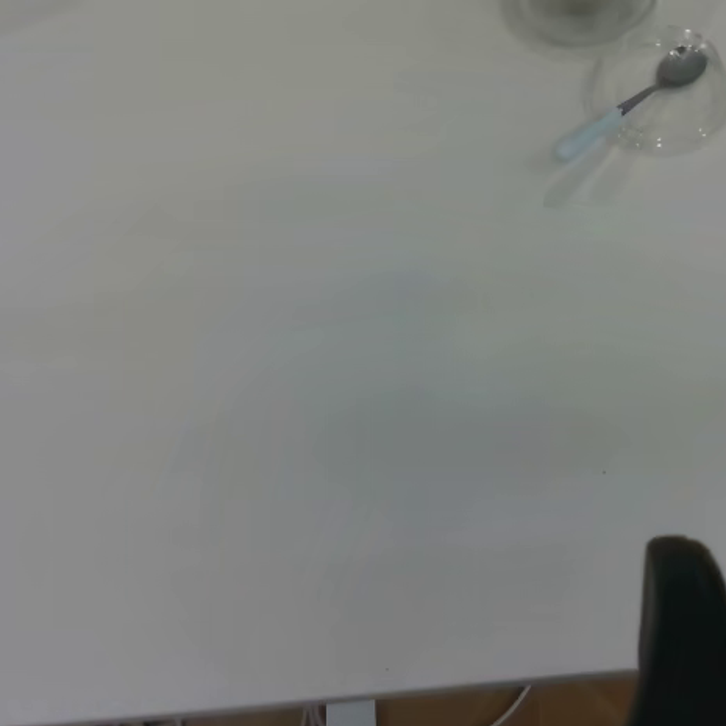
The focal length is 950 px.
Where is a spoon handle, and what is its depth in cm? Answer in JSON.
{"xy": [584, 136], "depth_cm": 57.6}
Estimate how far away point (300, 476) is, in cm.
49.4
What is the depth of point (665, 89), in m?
0.59
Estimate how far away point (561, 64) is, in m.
0.60
